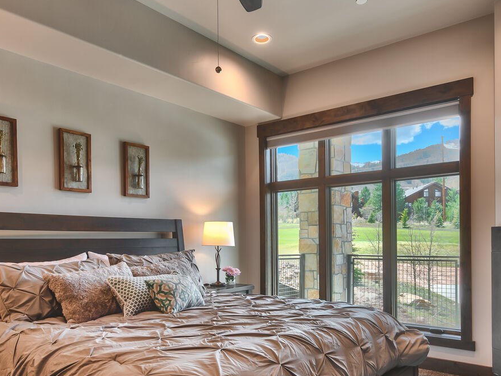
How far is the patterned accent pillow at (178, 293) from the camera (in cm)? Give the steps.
Opposite edges: (149, 293), (201, 294)
True span ~ 34.9 cm
Span in the image = sqrt((201 - 149)**2 + (294 - 293)**2) = 52 px
Focal length ~ 430 px
Depth = focal length * true span / span in the image = 430 * 34.9 / 52 = 288.6 cm
